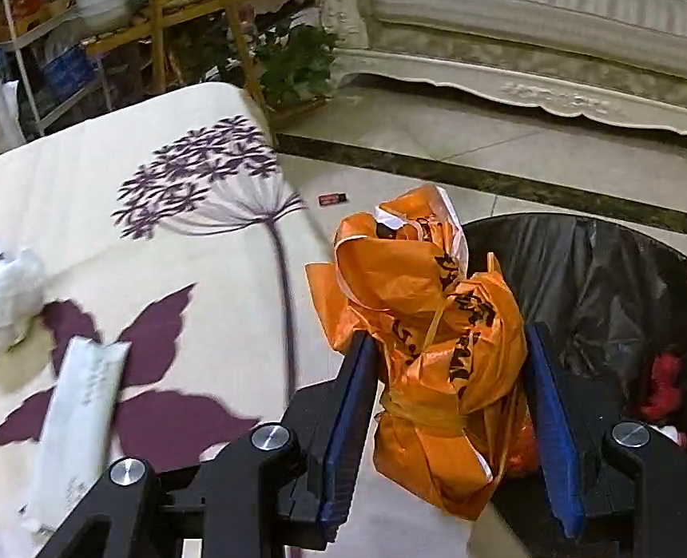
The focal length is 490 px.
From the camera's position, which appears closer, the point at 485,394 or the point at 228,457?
the point at 228,457

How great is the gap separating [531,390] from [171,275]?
0.623 feet

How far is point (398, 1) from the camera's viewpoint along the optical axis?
1.305 metres

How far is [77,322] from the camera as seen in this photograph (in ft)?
0.731

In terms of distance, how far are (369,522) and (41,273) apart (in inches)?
7.71

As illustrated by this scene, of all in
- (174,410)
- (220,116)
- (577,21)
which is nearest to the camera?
(174,410)

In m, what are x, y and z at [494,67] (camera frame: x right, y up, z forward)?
(0.448, 0.651, 1.354)

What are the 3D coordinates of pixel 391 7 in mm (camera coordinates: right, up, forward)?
(116, 824, 1329)

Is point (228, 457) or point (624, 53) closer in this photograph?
point (228, 457)

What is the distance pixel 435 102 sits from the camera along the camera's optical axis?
156.3 cm

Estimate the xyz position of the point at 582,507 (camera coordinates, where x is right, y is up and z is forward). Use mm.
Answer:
(34, -36, 62)

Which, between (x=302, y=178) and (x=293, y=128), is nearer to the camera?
(x=302, y=178)

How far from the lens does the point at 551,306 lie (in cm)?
35.5

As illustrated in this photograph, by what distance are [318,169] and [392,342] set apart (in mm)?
1300

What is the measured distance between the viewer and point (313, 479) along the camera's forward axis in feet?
0.248

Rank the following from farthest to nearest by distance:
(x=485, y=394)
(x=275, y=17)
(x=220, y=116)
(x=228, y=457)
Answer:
1. (x=275, y=17)
2. (x=220, y=116)
3. (x=485, y=394)
4. (x=228, y=457)

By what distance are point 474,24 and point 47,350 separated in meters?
1.396

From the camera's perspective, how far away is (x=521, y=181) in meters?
1.267

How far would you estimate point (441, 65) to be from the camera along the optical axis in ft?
4.644

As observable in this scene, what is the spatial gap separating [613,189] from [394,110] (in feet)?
2.477

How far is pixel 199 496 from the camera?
75 millimetres

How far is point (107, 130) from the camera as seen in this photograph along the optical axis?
35.3 centimetres

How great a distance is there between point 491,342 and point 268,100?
1.415m
